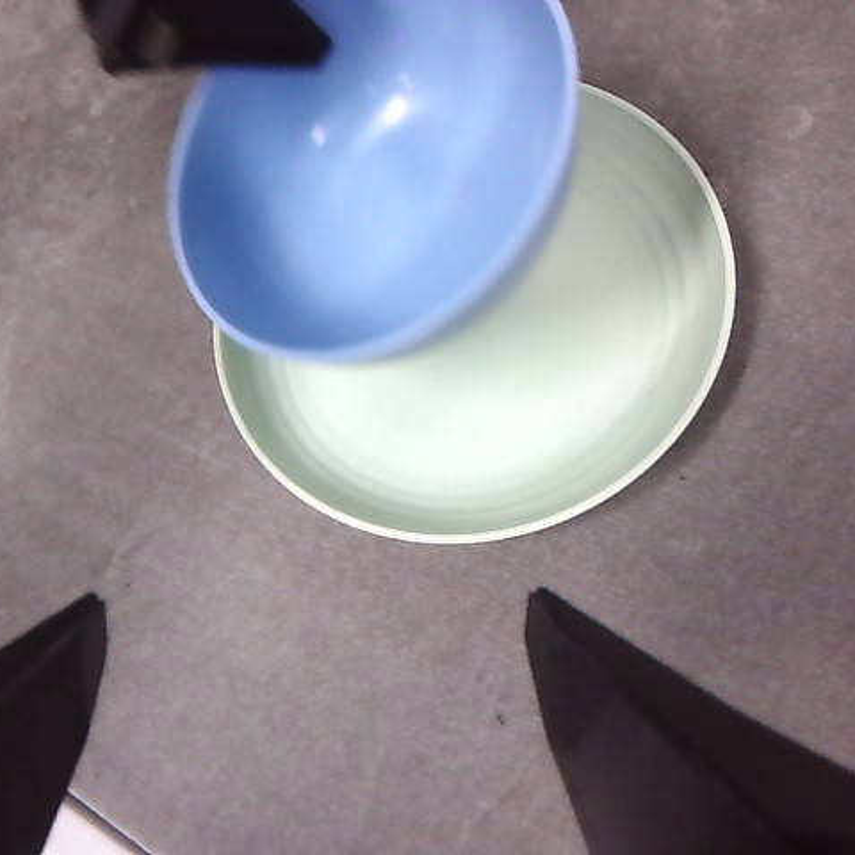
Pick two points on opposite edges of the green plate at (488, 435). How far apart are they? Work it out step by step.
True size ~ 18.7 cm
Edges: (294, 491), (720, 211)
Apparent size = sqrt((720 - 294)**2 + (491 - 211)**2) = 510 px
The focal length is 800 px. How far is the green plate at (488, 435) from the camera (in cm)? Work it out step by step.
Depth = focal length * true size / apparent size = 800 * 18.7 / 510 = 29.3 cm
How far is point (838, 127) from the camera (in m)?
0.318
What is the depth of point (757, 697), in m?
0.267
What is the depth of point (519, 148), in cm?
24.6
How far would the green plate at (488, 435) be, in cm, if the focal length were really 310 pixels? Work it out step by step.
Depth = focal length * true size / apparent size = 310 * 18.7 / 510 = 11.4 cm
